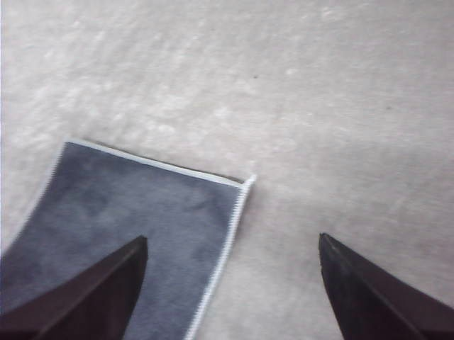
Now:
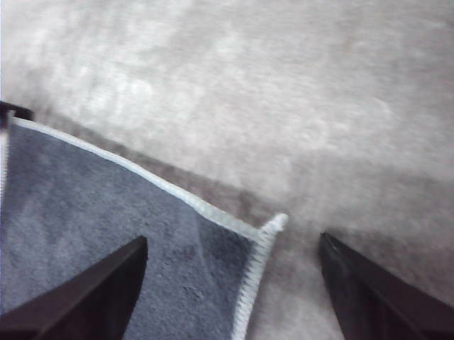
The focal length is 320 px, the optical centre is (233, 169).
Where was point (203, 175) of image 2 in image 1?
[207, 170]
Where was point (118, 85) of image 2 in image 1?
[148, 126]
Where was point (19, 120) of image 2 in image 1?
[74, 140]
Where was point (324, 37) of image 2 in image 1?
[266, 114]
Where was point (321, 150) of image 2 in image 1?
[266, 157]
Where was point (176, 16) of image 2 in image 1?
[189, 96]
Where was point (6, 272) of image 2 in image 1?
[43, 241]
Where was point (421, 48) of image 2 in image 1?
[302, 122]
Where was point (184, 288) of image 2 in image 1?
[198, 222]
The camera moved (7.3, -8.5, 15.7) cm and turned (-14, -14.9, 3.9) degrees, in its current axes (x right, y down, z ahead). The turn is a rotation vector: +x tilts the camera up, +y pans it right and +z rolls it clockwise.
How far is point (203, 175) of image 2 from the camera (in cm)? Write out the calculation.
Match in image 1: (207, 170)
Lens distortion: small
Corrected for the turn = (207, 170) rotated by (14, 14.9, -3.9) degrees = (289, 88)
Shift in y = 88 - 175 = -87 px
Pixels from centre = 88 - 169 = -81 px
Depth = (focal length * move down - pixels from centre * move ahead) / shift = (320 * (-8.5) - (-81) * 15.7) / (-87) = (-2720 - (-1271.7)) / (-87) = -1448.3 / (-87) = 16.6 cm
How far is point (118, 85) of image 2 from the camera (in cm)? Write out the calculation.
Match in image 1: (148, 126)
Lens distortion: small
Corrected for the turn = (148, 126) rotated by (14, 14.9, -3.9) degrees = (225, 48)
Shift in x = 225 - 118 = 107 px
Pixels from centre = 225 - 233 = -8 px
Depth = (focal length * move right - pixels from centre * move ahead) / shift = (320 * 7.3 - (-8) * 15.7) / 107 = (2336 - (-125.6)) / 107 = 2461.6 / 107 = 23.0 cm
